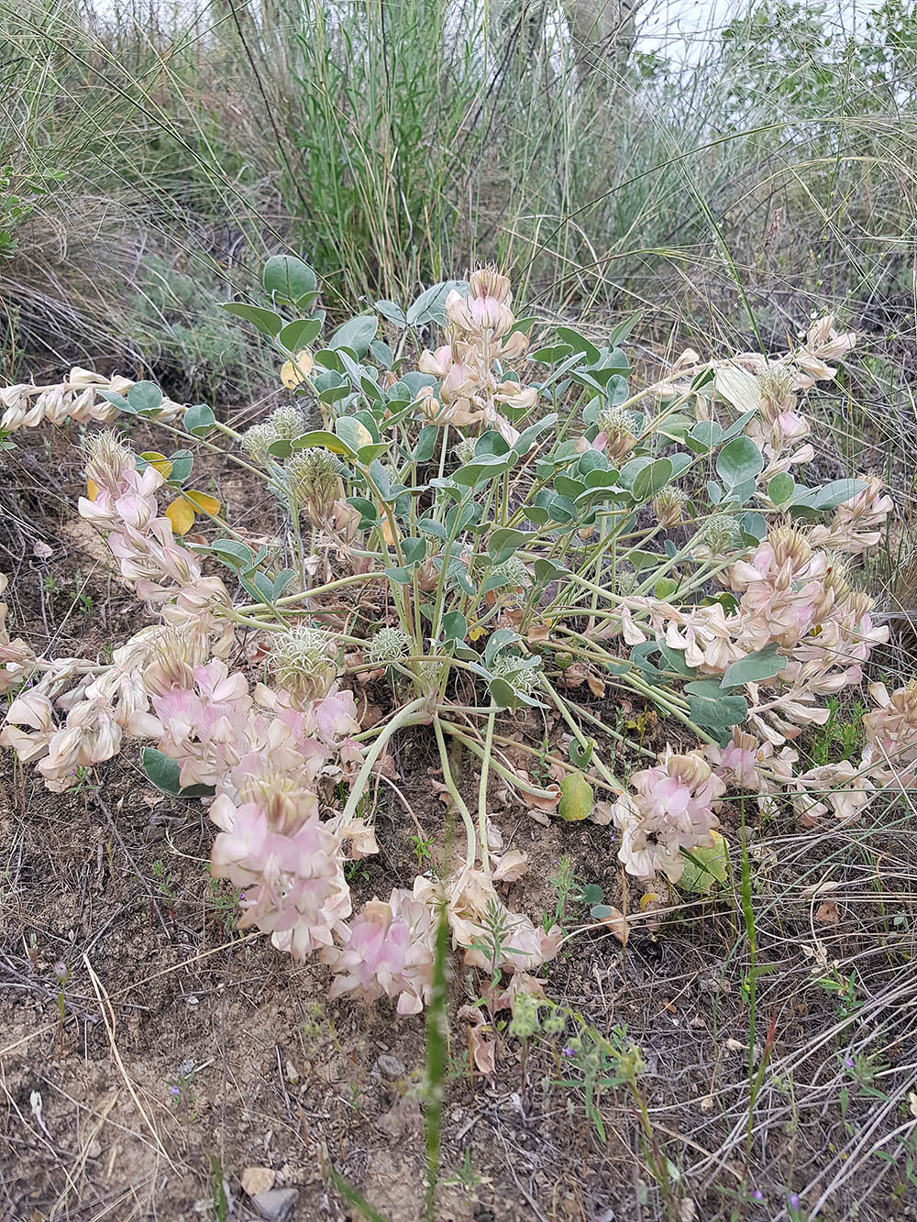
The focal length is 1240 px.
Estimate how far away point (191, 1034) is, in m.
0.532
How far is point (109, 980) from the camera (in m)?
0.549
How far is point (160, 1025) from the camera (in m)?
0.535
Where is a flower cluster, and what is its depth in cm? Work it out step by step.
Location: (479, 358)
Edges: (472, 423), (484, 268)
Apparent span = √((484 - 472)² + (423 - 268)²) = 155 px
Actual span ≈ 6.8 cm
Distance from the camera = focal length · actual span / apparent span = 1240 · 6.8 / 155 = 54.4 cm
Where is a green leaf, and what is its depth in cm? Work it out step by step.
Location: (171, 775)
Edges: (141, 755), (202, 797)
Apparent span = √((202 - 141)² + (797 - 755)²) = 74 px
Actual span ≈ 2.9 cm
Distance from the camera = focal length · actual span / apparent span = 1240 · 2.9 / 74 = 48.6 cm
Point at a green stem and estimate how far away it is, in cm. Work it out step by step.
Location: (378, 748)
Edges: (343, 820), (418, 697)
Apparent span = √((418 - 343)² + (820 - 697)²) = 144 px
Actual span ≈ 6.6 cm
Distance from the camera = focal length · actual span / apparent span = 1240 · 6.6 / 144 = 56.8 cm
